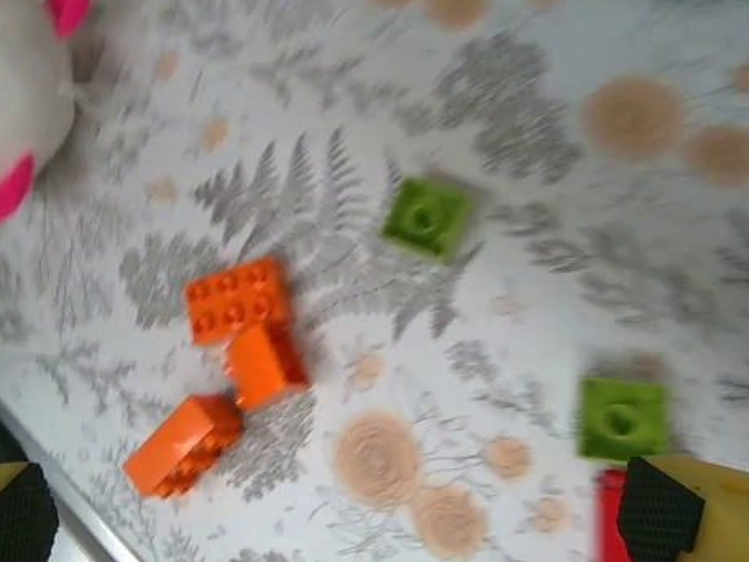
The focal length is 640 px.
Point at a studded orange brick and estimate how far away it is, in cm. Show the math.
Pixel: (184, 447)
Opposite edges: (140, 492), (229, 400)
Size in pixels = sqrt((229 - 140)^2 + (492 - 400)^2) = 128 px
Actual size ≈ 5.7 cm
Depth = focal length * actual size / size in pixels = 640 * 5.7 / 128 = 28.5 cm
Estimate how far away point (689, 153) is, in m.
0.281
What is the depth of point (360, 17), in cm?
34.7
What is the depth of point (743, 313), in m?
0.261
